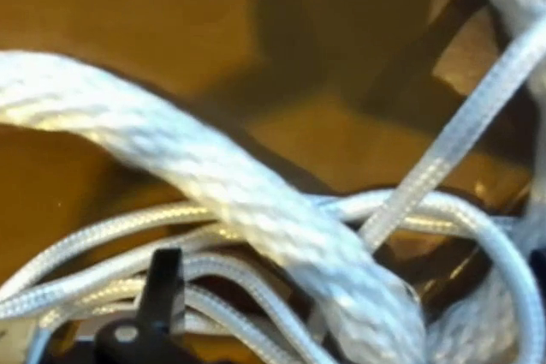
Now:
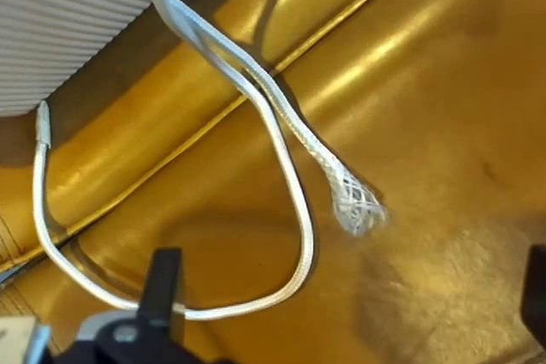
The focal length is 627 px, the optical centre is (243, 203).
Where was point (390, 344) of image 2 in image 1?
hidden
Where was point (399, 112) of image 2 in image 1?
out of view
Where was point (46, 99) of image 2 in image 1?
out of view
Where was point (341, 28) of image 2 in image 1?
out of view
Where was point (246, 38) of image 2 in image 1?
out of view
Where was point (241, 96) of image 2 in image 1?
out of view
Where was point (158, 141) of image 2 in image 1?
out of view
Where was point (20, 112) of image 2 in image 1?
out of view
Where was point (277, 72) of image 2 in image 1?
out of view
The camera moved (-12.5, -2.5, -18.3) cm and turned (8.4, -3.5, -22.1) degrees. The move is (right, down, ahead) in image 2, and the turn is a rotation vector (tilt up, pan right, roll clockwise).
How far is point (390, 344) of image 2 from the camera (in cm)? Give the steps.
Match in image 1: hidden, so can't triangulate
Depth by eye ≈ 35.6 cm
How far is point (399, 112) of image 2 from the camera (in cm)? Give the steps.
Match in image 1: out of view, so can't triangulate
Depth by eye ≈ 34.1 cm
